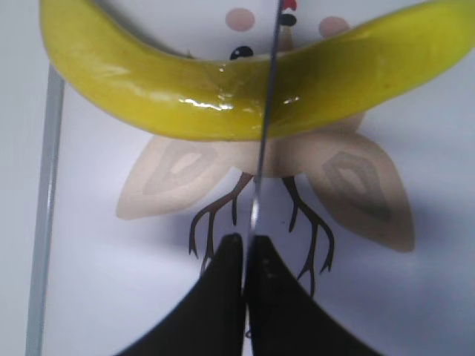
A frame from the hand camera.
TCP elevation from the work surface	5.1 centimetres
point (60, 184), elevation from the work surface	0.0 centimetres
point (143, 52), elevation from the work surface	2.8 centimetres
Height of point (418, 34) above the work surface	2.3 centimetres
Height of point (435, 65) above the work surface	1.9 centimetres
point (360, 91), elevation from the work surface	2.4 centimetres
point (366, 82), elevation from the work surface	2.5 centimetres
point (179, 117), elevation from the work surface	3.0 centimetres
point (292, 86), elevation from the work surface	2.9 centimetres
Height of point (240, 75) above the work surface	3.0 centimetres
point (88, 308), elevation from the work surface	0.0 centimetres
